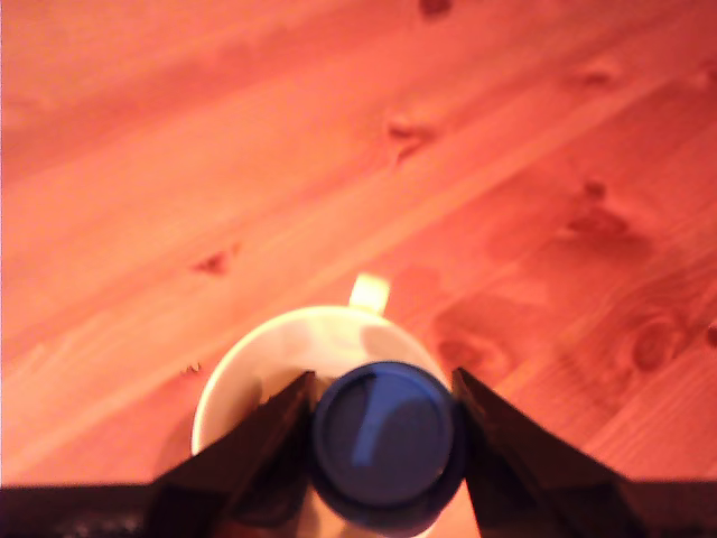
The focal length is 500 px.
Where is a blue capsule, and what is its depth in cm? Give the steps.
Location: (384, 445)
Opposite edges: (309, 449), (465, 449)
Span in pixels = 465 − 309 = 156 px
True span ≈ 3.4 cm
Distance from the camera = focal length × true span ÷ span in pixels = 500 × 3.4 ÷ 156 = 10.9 cm
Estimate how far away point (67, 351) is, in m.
0.235
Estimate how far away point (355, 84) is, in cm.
34.2
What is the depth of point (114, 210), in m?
0.273
